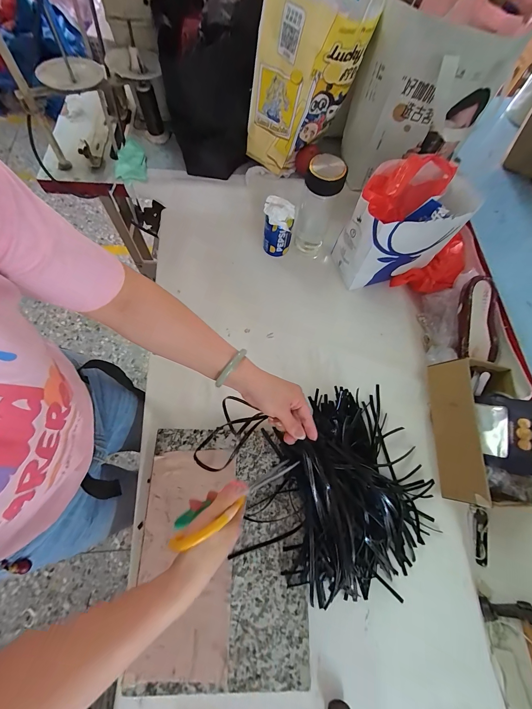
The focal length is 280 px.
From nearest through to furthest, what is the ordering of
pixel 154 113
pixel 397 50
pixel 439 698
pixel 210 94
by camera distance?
pixel 439 698 → pixel 397 50 → pixel 210 94 → pixel 154 113

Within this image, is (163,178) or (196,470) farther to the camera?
(163,178)

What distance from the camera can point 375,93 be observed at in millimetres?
592

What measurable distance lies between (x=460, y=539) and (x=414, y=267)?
58.9 centimetres

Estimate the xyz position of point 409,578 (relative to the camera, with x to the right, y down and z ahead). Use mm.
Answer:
(252, 394, 499)

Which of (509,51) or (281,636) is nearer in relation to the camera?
(281,636)

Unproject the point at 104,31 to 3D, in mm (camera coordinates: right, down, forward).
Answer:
(-358, -713, 626)

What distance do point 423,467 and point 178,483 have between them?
471 millimetres

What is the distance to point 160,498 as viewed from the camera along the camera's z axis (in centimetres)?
50.5

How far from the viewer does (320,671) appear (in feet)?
1.506

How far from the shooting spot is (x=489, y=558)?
552 millimetres

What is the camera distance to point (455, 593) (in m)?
0.505

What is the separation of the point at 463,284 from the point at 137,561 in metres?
0.896

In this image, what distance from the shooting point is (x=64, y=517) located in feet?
1.375

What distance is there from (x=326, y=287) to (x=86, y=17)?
79.2 cm

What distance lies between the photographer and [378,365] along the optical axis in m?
0.639

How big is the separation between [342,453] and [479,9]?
764 millimetres

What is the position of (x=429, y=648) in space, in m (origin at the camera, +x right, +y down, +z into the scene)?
(0.272, 0.491, 0.473)

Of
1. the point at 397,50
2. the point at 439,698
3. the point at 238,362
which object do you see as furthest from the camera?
the point at 397,50

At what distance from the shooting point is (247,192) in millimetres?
704

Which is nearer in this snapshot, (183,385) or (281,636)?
(281,636)

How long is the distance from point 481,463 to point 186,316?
21.60 inches

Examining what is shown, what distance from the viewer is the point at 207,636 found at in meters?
0.441
